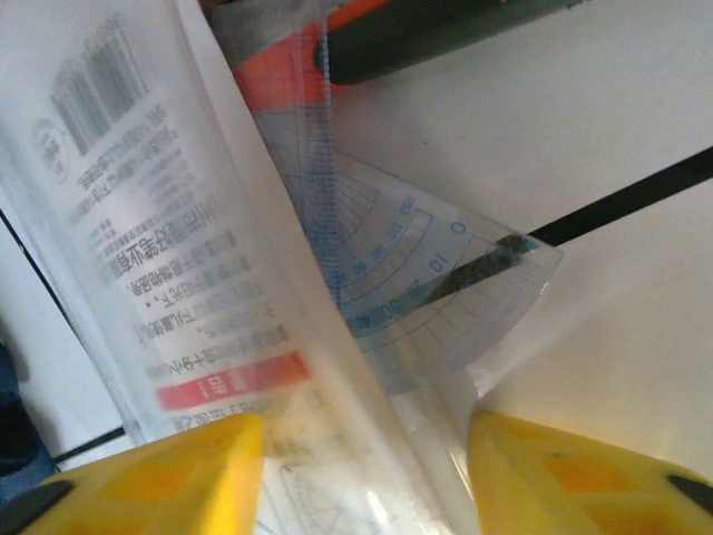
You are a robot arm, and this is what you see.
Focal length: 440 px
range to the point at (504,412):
8.8 centimetres
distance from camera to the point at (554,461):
7.0 centimetres
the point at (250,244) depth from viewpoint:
7.8 centimetres
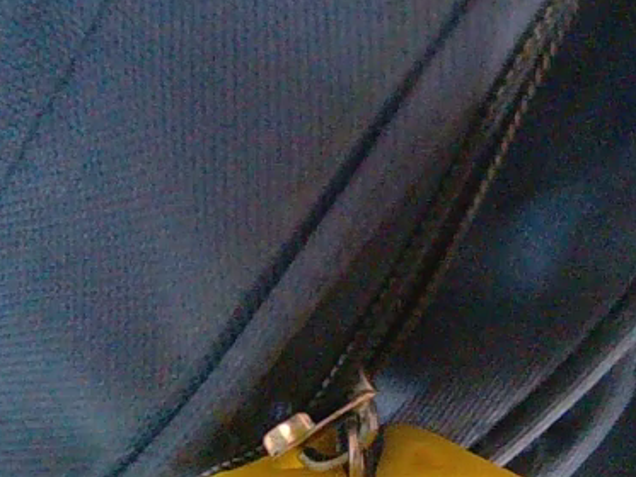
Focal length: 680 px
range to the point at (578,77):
7.5 centimetres
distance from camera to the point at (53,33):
6.7 centimetres
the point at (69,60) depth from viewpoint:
6.8 centimetres
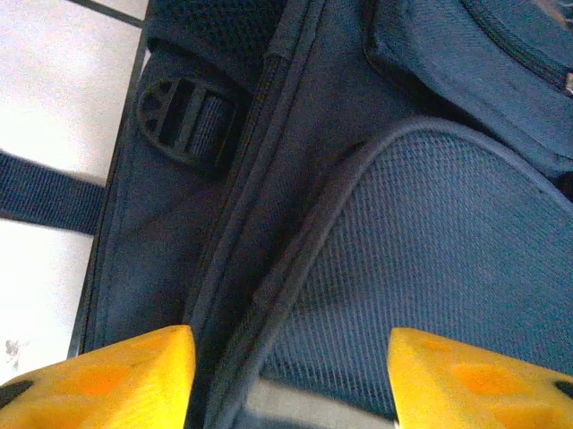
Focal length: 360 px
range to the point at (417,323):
12.0 centimetres
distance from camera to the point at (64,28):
15.3 centimetres
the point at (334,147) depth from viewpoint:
12.3 centimetres
